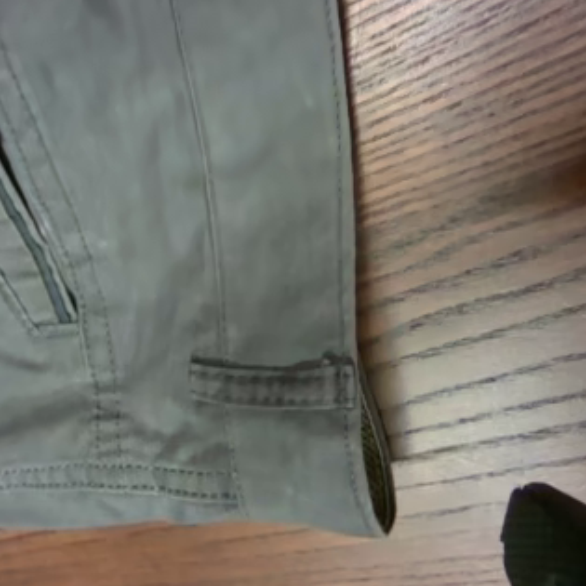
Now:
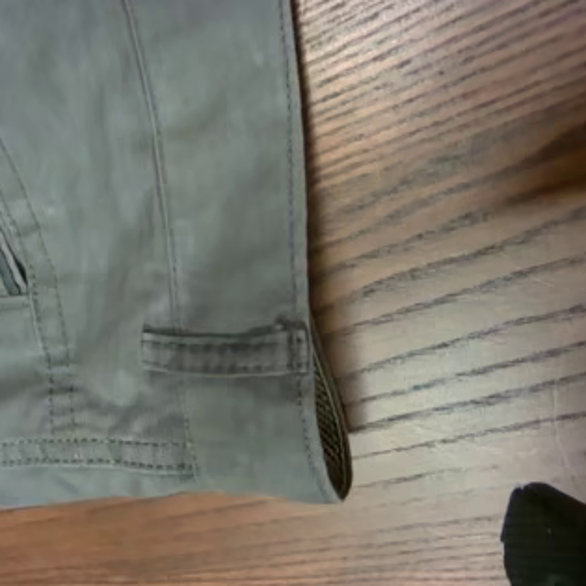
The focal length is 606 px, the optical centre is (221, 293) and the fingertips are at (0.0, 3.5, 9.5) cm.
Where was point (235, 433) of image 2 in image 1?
[280, 465]
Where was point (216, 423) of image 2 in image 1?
[262, 454]
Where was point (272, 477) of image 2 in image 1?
[316, 509]
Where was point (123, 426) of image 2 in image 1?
[168, 454]
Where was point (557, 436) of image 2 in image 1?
out of view
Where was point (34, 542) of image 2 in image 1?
[75, 562]
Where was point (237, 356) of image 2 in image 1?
[284, 389]
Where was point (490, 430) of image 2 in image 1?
[538, 465]
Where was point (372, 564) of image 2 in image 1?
out of view
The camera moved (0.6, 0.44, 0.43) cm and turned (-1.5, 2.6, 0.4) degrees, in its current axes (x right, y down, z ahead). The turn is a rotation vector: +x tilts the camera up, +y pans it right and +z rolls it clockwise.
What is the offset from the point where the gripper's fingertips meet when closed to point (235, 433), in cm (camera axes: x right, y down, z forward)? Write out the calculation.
Same point in image 1: (280, 465)
Lens distortion: small, but there's too little parallax to triangulate reliably
Depth ≈ 17.0 cm
Right of the camera = (x − centre x) × depth ÷ focal length = (235 − 221) × 17.0 ÷ 606 = 0.4 cm
Down from the camera = (y − centre y) × depth ÷ focal length = (433 − 293) × 17.0 ÷ 606 = 3.9 cm
Offset = (right, down, depth) − fingertips = (0.4, 3.9, 17.0) − (0.0, 3.5, 9.5) = (0.4, 0.4, 7.5) cm
Would the fingertips close on that exact spot? no
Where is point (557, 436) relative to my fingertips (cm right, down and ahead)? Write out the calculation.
Same point in image 1: out of view, so can't triangulate
Depth ≈ 15.5 cm
Right of the camera = (x − centre x) × depth ÷ focal length = (557 − 221) × 15.5 ÷ 606 = 8.6 cm
Down from the camera = (y − centre y) × depth ÷ focal length = (436 − 293) × 15.5 ÷ 606 = 3.7 cm
Offset = (right, down, depth) − fingertips = (8.6, 3.7, 15.5) − (0.0, 3.5, 9.5) = (8.6, 0.2, 6.0) cm
Would the fingertips close on that exact spot? no
